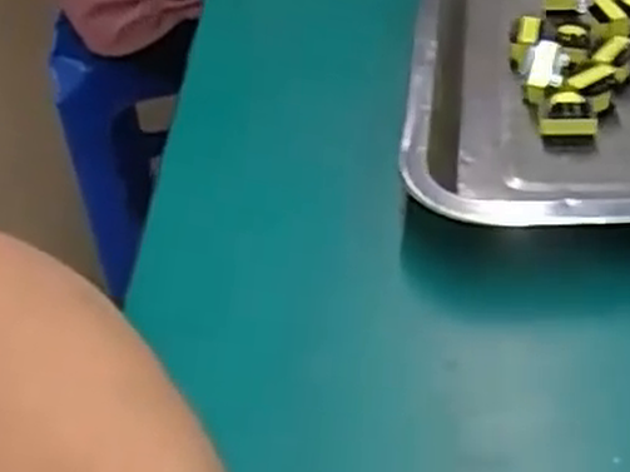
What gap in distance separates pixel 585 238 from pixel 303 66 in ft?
0.760

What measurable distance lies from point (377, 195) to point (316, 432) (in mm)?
121

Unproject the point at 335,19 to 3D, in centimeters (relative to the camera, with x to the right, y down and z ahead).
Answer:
(1.2, -12.8, 58.3)

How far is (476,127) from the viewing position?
443 mm

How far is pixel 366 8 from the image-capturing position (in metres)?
0.587

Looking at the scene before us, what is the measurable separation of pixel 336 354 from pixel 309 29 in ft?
0.856

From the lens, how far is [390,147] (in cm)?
45.6

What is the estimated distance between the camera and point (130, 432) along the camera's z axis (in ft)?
0.899

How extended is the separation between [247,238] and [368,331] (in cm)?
8.0

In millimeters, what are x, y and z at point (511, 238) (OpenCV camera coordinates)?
(74, 1, 366)

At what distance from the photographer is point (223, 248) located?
426 mm

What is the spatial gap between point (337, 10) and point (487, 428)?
13.00 inches

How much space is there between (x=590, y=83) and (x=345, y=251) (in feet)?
0.452

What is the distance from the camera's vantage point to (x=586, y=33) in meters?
0.467

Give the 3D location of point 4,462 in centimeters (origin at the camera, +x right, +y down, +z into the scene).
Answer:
(-7.5, 5.6, 28.1)

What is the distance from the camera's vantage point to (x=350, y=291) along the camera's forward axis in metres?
0.392

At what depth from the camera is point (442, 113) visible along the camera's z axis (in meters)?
0.527

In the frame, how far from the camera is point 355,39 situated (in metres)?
0.562
